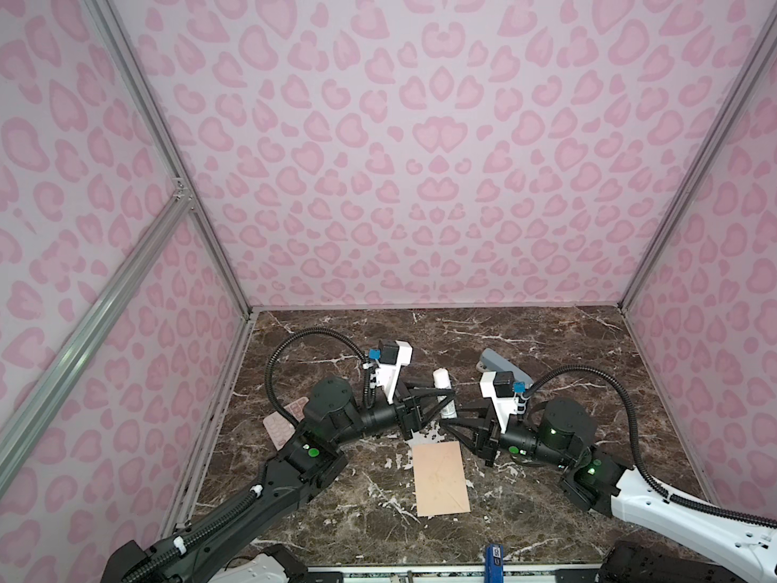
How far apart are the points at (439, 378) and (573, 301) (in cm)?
80.2
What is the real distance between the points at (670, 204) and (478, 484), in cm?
84.0
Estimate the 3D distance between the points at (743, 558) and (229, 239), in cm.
119.3
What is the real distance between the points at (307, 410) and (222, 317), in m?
0.761
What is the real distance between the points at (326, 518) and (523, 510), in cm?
41.9
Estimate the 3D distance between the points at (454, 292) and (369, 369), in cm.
69.8
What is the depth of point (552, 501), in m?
0.862
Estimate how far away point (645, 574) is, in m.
0.612
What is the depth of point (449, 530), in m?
0.825
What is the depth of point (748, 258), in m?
0.823
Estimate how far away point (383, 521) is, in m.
0.837
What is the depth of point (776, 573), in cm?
41.6
